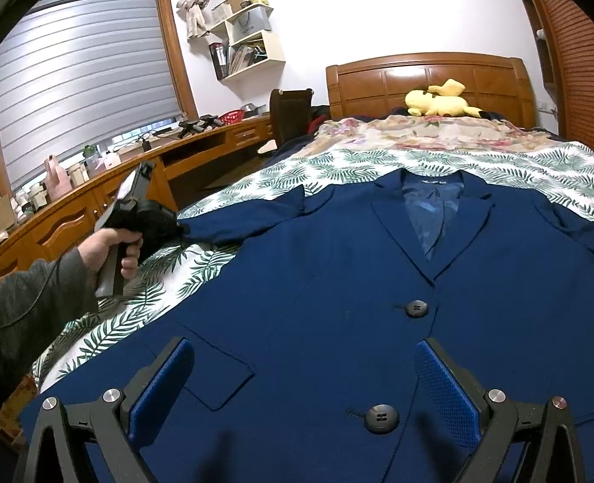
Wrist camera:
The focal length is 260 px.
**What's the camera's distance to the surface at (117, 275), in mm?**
281mm.

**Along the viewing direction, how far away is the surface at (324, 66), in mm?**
1617mm.

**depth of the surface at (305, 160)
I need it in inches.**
37.1in.

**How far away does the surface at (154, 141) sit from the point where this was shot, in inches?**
53.8in.

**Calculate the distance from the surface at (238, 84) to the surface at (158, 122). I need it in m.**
0.812m.

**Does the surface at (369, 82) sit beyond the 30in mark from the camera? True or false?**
True.

